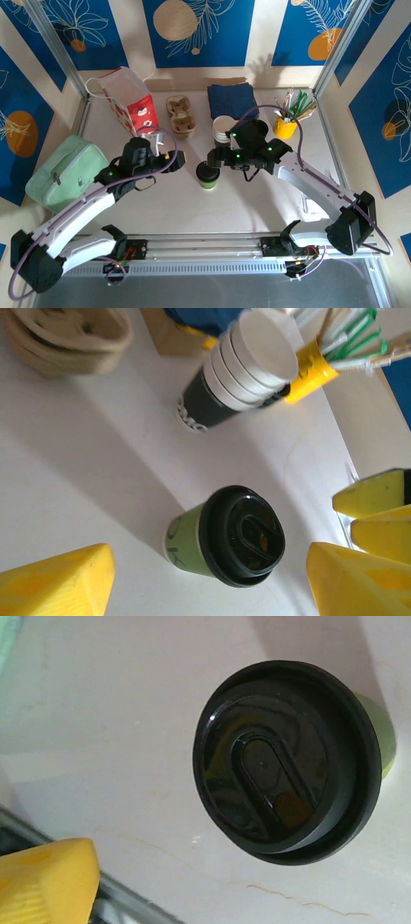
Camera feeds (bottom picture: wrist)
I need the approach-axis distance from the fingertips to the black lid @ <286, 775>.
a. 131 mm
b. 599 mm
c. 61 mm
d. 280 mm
c
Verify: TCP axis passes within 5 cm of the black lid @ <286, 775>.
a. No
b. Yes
b
